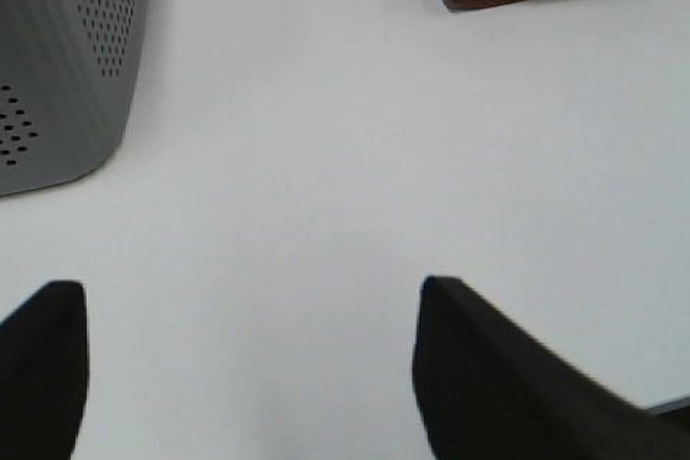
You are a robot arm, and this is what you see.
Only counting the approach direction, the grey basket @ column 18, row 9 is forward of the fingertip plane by 25.8 centimetres.
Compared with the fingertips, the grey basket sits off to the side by 11.2 centimetres left.
